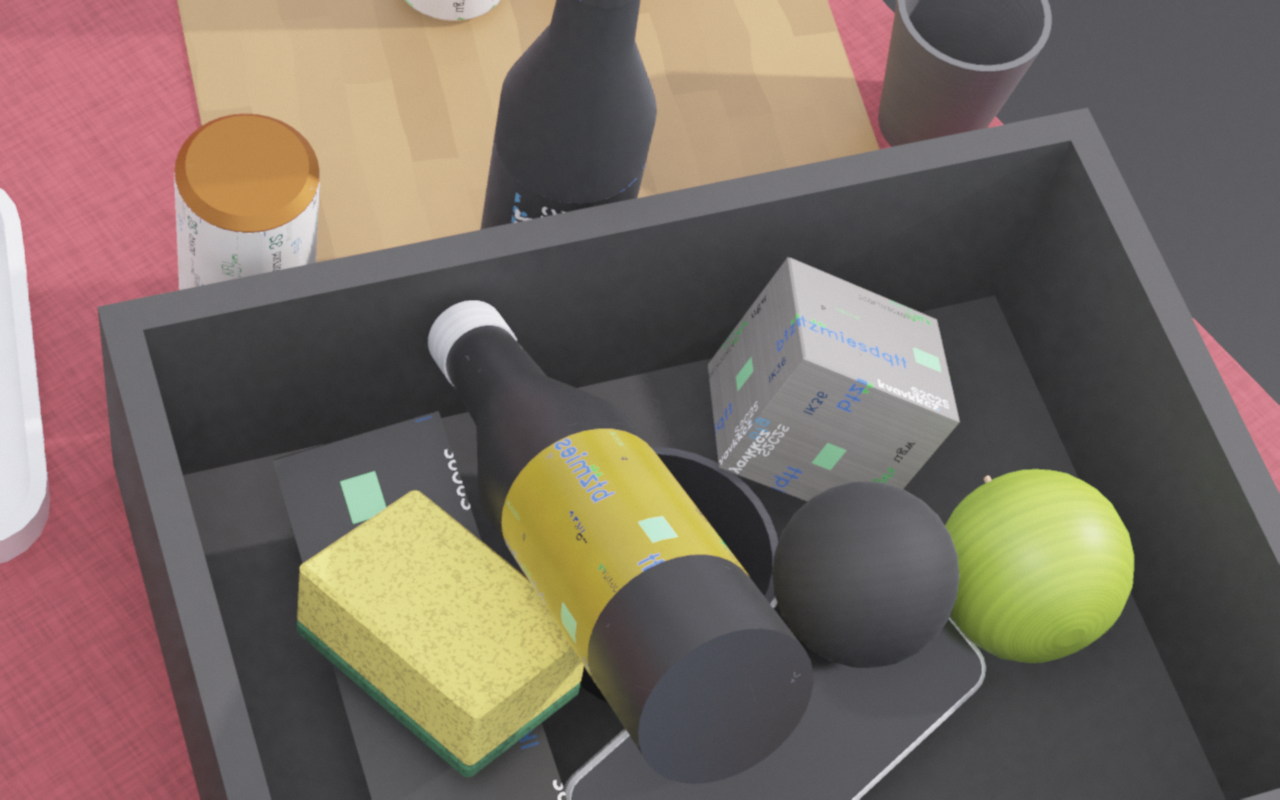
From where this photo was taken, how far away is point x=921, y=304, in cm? Roughly 106.8 cm
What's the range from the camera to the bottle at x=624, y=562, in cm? Roughly 77.8 cm
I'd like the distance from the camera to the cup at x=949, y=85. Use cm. Roughly 105.6 cm
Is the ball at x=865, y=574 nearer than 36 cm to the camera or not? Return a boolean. False
